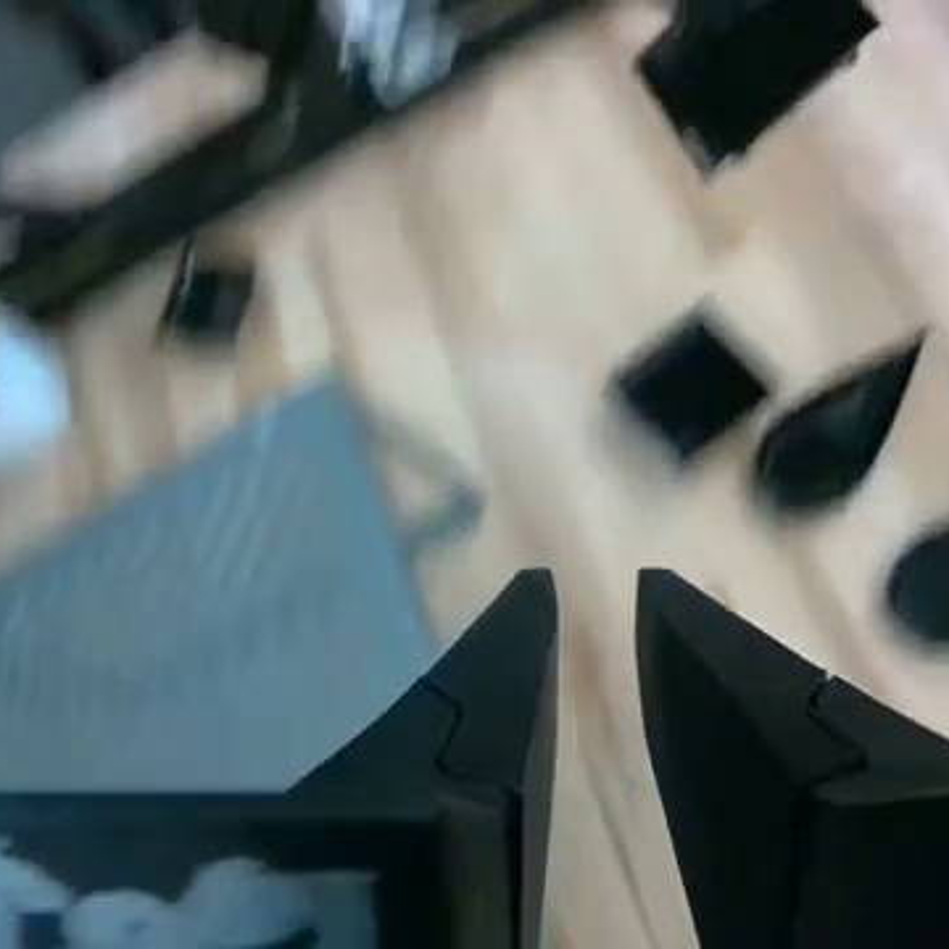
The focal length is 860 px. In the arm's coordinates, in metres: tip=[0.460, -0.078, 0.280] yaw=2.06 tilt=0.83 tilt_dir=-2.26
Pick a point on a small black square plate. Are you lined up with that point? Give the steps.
Small black square plate: at (689, 386)
Going straight down, the gripper lands at: (820, 759)
Gap right in the image ≈ -0.038 m
Gap up in the image ≈ 0.170 m
Image right, in the arm's axes = (cos(yaw), sin(yaw)) = (cos(2.06), sin(2.06)) = (-0.470, 0.883)
Image up, in the arm's axes = (-sin(yaw), cos(yaw)) = (-0.883, -0.470)
Move = gap right × image right + gap up × image up = -0.038 × (-0.470, 0.883) + 0.170 × (-0.883, -0.470) = (-0.132, -0.113) m
New position = tip + move = (0.460, -0.078) + (-0.132, -0.113) = (0.328, -0.191) m
Distance to move = √((-0.132)² + (-0.113)²) = 0.174 m
Lined up (within 0.02 m)? 0.174 ≥ 0.02, so no
